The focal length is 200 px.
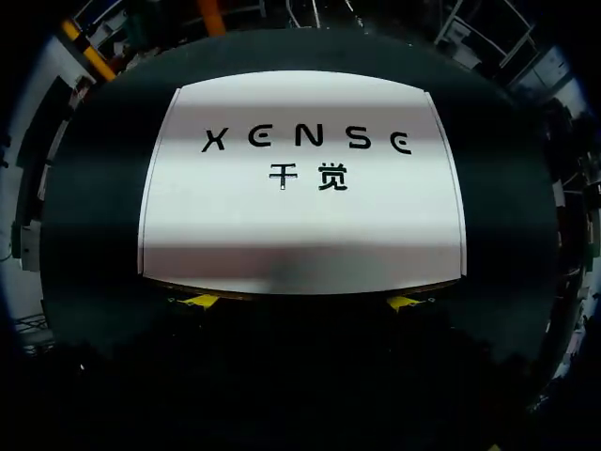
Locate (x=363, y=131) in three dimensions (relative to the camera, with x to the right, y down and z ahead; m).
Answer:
(0.032, -0.046, 0.092)

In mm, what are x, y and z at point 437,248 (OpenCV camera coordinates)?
(68, 14, 83)

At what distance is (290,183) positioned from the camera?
0.283ft

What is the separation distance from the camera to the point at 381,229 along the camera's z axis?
8.4 cm

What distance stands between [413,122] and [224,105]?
4.36 inches

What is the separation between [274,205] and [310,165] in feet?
0.079

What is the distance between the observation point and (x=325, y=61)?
0.157m

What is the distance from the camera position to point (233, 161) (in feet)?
0.287

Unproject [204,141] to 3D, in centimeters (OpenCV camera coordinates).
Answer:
(-5.1, -4.2, 8.9)

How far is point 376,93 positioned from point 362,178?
6.1cm

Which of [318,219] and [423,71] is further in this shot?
[423,71]

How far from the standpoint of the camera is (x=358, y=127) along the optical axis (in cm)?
9.2

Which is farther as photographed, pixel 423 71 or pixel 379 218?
pixel 423 71

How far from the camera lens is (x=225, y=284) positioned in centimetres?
7.9

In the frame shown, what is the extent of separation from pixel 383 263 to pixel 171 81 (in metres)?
0.281

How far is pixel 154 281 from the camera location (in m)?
0.078

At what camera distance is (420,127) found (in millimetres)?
94

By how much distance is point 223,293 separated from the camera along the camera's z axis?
83mm

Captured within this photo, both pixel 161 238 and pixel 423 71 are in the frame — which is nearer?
pixel 161 238
